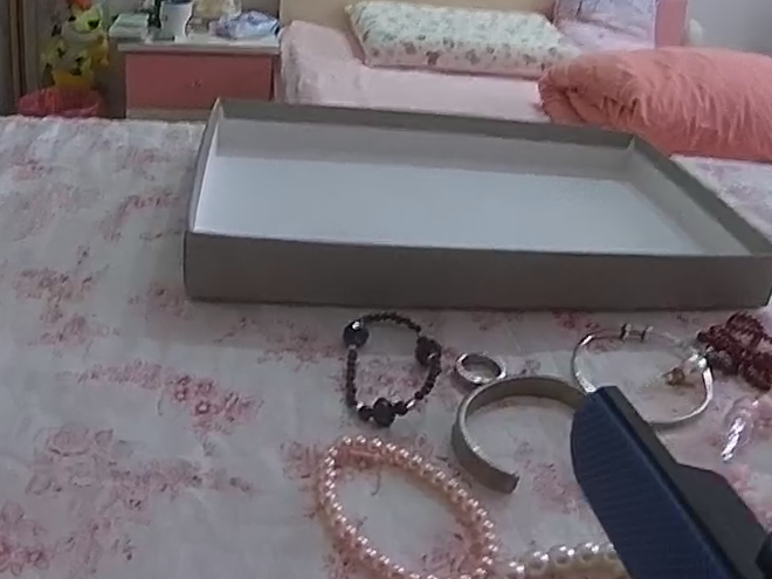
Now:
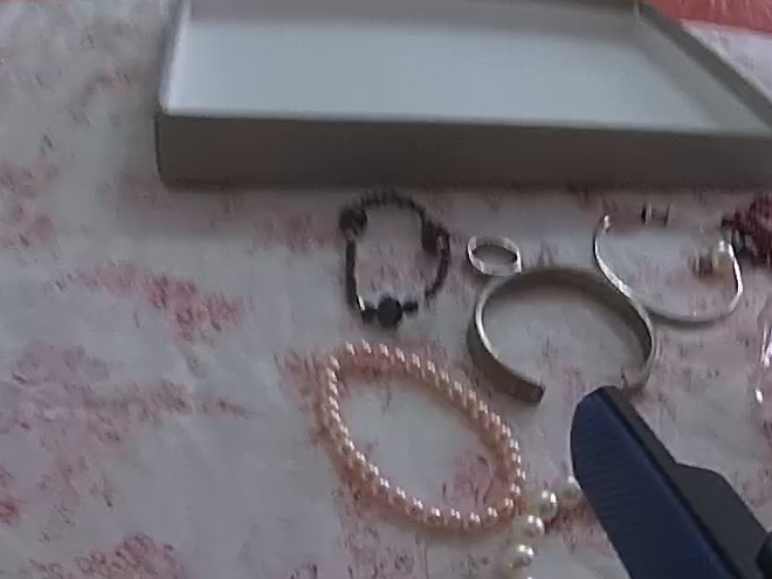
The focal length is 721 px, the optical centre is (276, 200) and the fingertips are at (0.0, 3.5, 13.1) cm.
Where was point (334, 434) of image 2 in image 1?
[328, 510]
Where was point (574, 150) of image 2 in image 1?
[564, 274]
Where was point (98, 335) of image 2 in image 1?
[126, 420]
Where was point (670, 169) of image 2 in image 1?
[652, 291]
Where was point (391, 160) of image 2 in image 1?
[394, 284]
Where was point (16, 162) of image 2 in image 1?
[56, 268]
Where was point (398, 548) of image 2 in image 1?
out of view
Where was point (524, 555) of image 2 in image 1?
out of view
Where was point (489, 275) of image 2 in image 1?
[475, 384]
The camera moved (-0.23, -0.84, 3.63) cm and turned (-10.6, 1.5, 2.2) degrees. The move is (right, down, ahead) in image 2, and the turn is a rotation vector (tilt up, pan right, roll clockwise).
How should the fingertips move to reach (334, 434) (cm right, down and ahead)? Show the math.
In image 1: (328, 510)
Lens distortion: too large to triangulate
Estimated depth ≈ 19.6 cm
Right of the camera ≈ 1.6 cm
Down from the camera ≈ 6.6 cm
Offset = (right, down, depth) - fingertips = (1.6, 6.6, 19.6) - (0.0, 3.5, 13.1) = (1.6, 3.1, 6.5) cm
Between the fingers? no
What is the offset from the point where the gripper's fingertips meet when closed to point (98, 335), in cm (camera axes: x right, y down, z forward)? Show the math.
In image 1: (126, 420)
Lens distortion: too large to triangulate
Estimated depth ≈ 22.6 cm
Right of the camera ≈ -5.8 cm
Down from the camera ≈ 4.4 cm
Offset = (right, down, depth) - fingertips = (-5.8, 4.4, 22.6) - (0.0, 3.5, 13.1) = (-5.8, 0.9, 9.5) cm
Between the fingers? no
